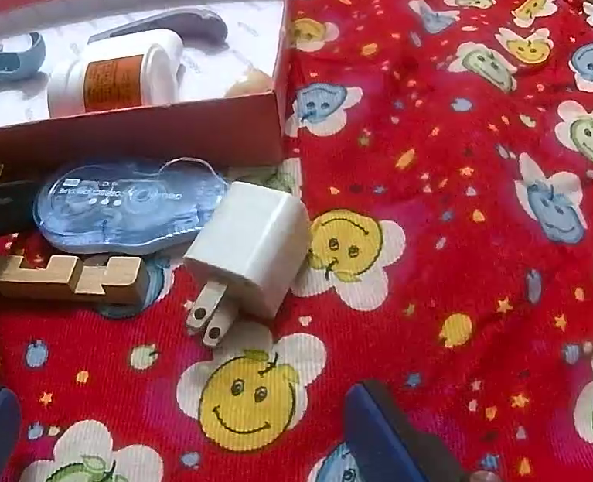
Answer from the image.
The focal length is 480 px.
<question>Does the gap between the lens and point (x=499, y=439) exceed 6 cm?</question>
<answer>yes</answer>
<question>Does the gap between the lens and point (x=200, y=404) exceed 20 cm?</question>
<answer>no</answer>
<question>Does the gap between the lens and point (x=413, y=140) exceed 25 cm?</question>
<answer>no</answer>
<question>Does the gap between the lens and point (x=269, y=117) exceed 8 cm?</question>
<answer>yes</answer>
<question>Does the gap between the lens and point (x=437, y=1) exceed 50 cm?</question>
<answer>no</answer>
